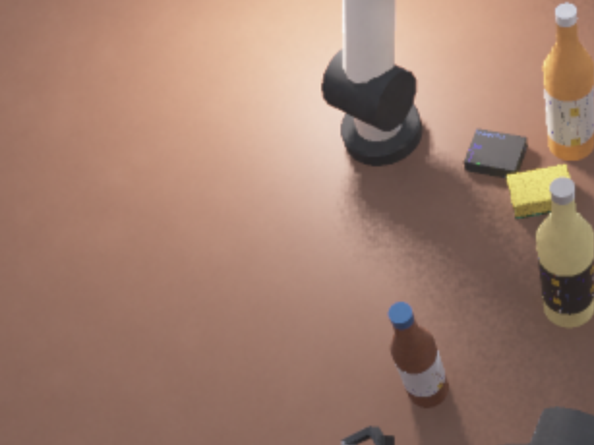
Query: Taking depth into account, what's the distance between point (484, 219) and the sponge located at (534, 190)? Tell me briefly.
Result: 0.3ft or so.
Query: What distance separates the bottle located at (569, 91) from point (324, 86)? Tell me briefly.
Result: Around 1.3ft, point to point.
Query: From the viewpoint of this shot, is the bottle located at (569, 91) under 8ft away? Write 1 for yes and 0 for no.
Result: 1
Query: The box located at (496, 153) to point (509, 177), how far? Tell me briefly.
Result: About 0.2ft, straight-line.
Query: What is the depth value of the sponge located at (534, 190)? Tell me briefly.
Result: 4.6ft from the camera.
